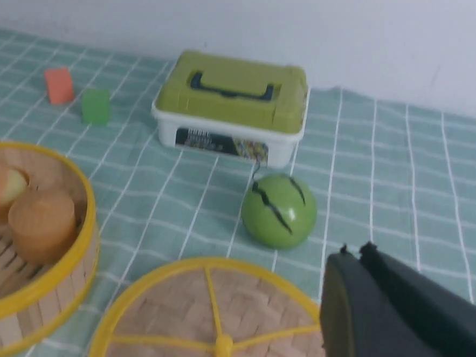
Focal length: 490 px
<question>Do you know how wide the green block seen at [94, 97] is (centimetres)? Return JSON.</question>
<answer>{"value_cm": 4.0}</answer>
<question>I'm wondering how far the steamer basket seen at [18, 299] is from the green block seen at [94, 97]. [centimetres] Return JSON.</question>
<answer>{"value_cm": 35.5}</answer>
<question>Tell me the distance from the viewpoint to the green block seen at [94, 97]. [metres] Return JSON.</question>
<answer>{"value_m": 0.689}</answer>
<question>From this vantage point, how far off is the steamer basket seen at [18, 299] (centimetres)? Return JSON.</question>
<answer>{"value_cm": 40.4}</answer>
